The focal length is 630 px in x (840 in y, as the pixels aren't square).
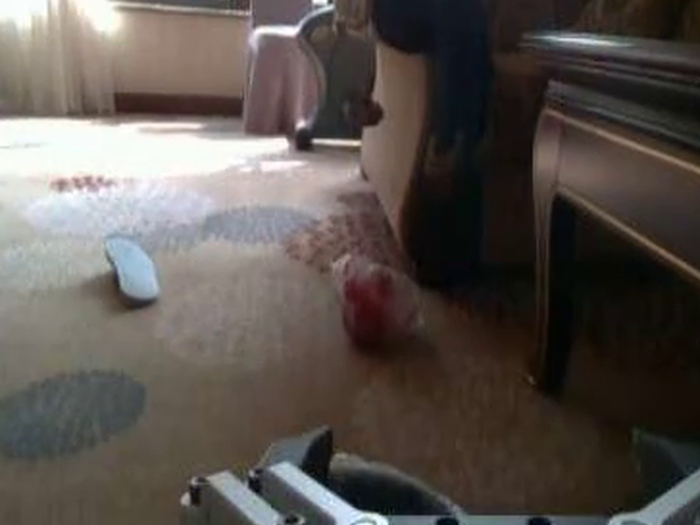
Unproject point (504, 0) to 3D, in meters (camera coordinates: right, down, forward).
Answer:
(0.524, -0.659, 2.040)

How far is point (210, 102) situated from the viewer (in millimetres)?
4031

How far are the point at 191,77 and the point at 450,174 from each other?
2.791 m

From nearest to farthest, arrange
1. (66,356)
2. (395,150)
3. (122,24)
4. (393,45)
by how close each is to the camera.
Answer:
(66,356) → (393,45) → (395,150) → (122,24)

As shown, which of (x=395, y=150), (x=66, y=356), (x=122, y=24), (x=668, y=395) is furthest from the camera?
(x=122, y=24)

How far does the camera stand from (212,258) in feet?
5.932

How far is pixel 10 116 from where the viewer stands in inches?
146.83

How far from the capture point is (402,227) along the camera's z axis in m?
1.636

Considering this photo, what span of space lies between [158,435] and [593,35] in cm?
85.9

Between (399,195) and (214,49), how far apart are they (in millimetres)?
2622

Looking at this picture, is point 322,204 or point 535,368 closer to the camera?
point 535,368

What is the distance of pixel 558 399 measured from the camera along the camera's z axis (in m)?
1.157

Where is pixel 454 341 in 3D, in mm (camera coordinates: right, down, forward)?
(236, 131, 1370)

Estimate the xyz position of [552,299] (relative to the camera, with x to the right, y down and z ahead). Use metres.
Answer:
(0.378, 0.051, 1.122)

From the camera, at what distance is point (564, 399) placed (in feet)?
3.794

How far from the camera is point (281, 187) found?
97.74 inches

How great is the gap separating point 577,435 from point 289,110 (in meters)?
2.699

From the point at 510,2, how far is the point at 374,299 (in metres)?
1.137

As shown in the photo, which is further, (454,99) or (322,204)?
(322,204)

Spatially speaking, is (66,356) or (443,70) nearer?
(66,356)

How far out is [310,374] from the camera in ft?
4.093

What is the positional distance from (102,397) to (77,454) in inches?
6.17

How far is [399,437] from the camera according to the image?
1.058m
